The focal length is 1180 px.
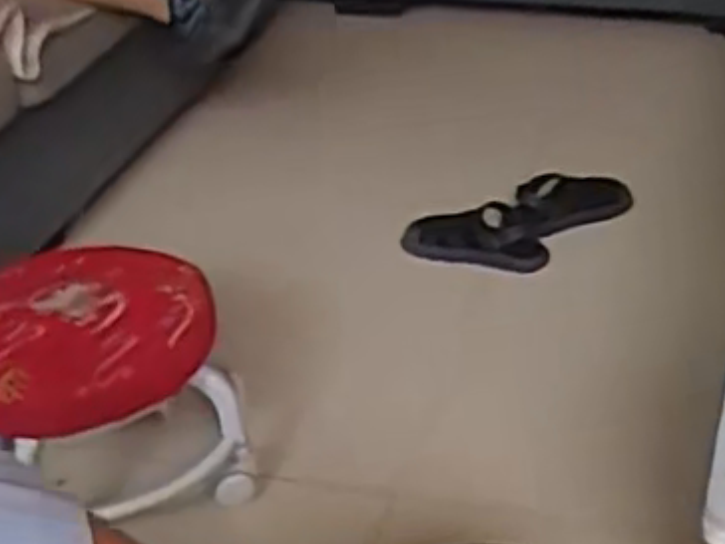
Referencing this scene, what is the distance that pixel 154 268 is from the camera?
1.351 metres

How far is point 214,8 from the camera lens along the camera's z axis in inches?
59.44

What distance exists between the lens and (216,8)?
1489mm

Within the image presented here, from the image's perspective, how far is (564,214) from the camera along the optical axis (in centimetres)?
172.0

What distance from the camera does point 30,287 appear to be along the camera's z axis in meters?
1.302

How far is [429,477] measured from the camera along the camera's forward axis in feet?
4.380

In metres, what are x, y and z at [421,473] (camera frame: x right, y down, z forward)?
(0.069, 0.231, 1.343)

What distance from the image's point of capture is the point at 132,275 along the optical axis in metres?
1.316

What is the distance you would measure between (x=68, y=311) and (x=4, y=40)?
492mm

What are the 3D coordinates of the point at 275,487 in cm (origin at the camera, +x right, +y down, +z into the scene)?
(-9.8, 25.4, 140.0)

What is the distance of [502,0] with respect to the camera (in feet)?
7.592

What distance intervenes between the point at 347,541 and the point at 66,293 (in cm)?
40.7

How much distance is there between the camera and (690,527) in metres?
1.223

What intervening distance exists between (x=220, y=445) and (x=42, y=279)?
0.258 m

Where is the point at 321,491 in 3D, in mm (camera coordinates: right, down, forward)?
(-44, 256, 1377)
